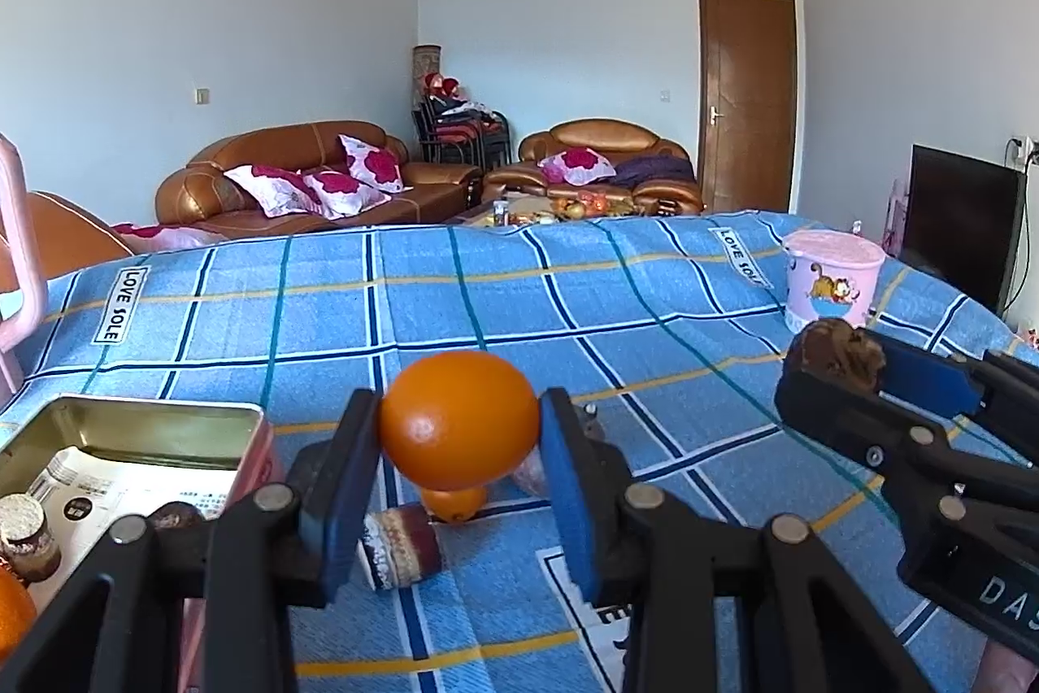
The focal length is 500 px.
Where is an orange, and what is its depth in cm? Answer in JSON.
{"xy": [457, 416], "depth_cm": 10.6}
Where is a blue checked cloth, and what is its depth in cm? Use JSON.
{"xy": [475, 673], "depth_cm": 13.4}
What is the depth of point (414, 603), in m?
0.168
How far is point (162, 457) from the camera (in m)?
0.234
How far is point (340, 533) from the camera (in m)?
0.075
